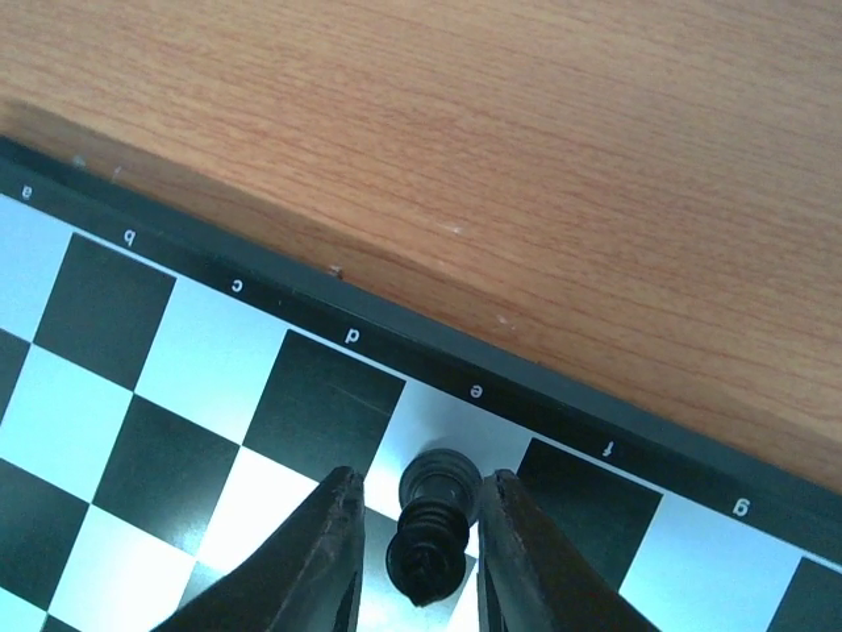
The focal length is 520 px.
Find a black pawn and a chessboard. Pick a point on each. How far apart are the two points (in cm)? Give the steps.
Black pawn: at (440, 483), depth ≈ 10.9 cm
Chessboard: at (182, 391), depth ≈ 12.8 cm
Difference in the image plane ≈ 6.6 cm
Depth difference = 12.8 − 10.9 = 1.9 cm
Straight-line distance = √(difference in the image plane² + depth difference²) = √(6.6² + 1.9²) = 6.9 cm
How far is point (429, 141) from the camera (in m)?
0.137
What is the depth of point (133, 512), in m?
0.130
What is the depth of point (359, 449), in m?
0.123
